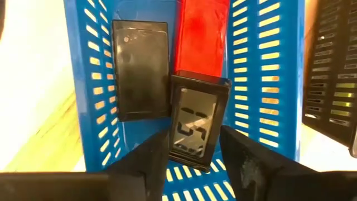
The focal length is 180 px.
distance camera to pixel 106,80 ... 0.096 m.
front-most of pixel 277,113, pixel 113,191 ... Pixel 113,191.
distance between pixel 277,113 and the red block @ 199,34 ... 0.072 m.
the red block @ 199,34 camera distance ... 0.112 m.
pixel 124,130 distance to camera ... 0.127 m.
